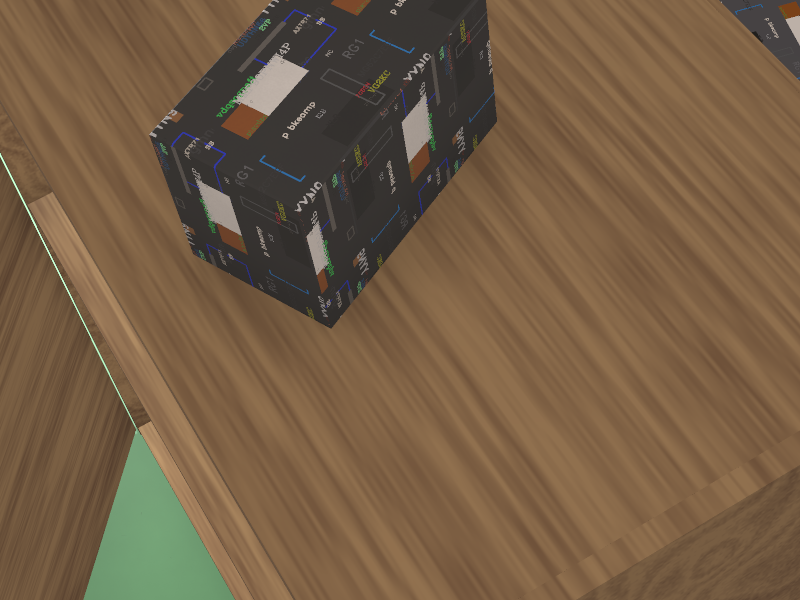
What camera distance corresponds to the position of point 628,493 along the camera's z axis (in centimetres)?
57.1

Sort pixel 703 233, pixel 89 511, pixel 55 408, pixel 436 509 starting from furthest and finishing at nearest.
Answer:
pixel 89 511 → pixel 55 408 → pixel 703 233 → pixel 436 509

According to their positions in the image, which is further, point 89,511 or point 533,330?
point 89,511

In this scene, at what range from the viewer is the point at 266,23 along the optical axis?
0.61 m

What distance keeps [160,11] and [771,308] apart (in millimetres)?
296

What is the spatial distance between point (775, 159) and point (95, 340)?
0.66 m

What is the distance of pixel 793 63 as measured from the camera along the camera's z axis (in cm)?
259.6

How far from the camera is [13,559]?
43.06 inches

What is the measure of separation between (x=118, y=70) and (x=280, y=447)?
0.662ft

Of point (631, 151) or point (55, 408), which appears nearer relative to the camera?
point (631, 151)

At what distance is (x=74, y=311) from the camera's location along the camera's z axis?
1154 millimetres

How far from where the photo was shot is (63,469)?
1163 mm

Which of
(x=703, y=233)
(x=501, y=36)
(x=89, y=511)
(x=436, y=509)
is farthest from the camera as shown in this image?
(x=89, y=511)

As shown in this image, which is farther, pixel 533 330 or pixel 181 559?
pixel 181 559

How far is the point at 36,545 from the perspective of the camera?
112.9 centimetres

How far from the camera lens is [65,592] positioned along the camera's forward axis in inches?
46.85

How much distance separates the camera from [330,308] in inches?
24.10

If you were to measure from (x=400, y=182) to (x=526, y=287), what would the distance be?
0.203 feet

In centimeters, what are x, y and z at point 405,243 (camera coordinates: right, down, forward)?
(0.2, -2.2, 63.9)

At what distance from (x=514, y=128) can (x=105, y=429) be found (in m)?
0.65

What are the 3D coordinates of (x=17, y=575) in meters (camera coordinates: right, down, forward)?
(-0.255, 0.184, 1.103)

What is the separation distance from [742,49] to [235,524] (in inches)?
15.70

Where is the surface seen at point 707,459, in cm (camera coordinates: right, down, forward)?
(10.7, 5.5, 57.5)
